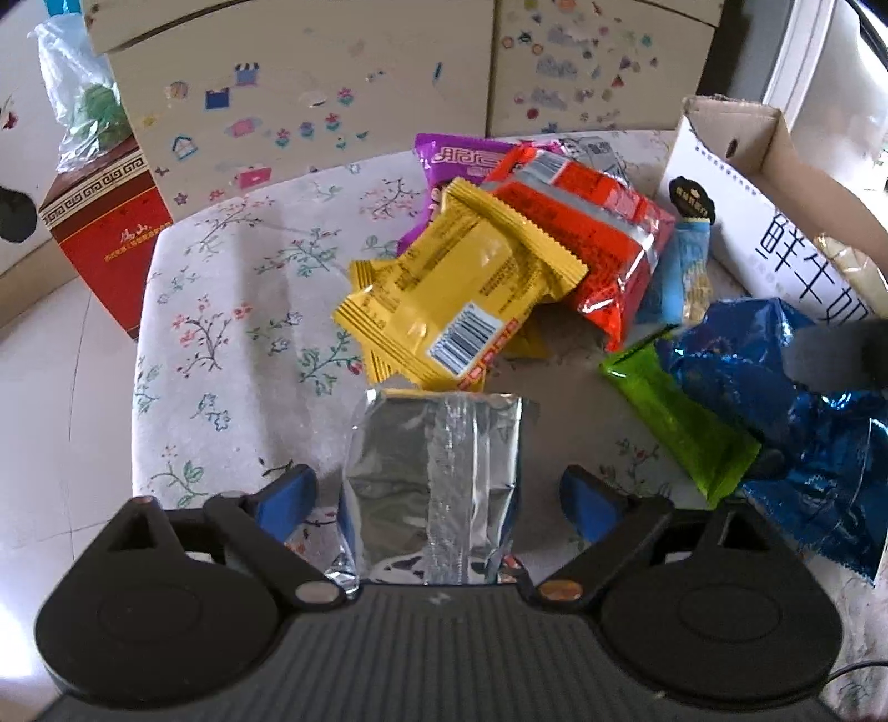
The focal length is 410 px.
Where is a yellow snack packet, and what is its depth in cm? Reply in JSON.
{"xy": [439, 311], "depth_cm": 15.1}
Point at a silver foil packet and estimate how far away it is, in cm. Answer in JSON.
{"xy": [430, 475], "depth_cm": 12.2}
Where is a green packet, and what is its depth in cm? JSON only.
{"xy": [716, 452], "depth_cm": 14.4}
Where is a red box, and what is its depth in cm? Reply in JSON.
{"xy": [106, 214], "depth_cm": 34.8}
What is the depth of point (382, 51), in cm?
21.7
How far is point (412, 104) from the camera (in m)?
0.261
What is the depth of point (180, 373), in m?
0.180
